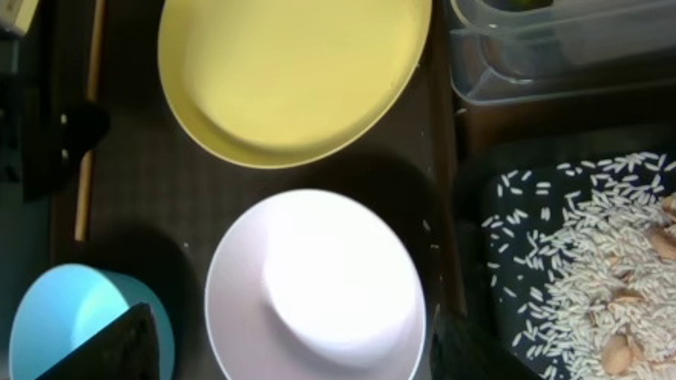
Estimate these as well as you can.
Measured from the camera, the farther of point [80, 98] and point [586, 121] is point [80, 98].
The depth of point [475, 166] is 0.27 metres.
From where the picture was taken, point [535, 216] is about 0.26 metres away.
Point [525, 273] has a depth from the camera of 0.26 metres.
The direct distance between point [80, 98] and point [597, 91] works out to 0.36 metres.
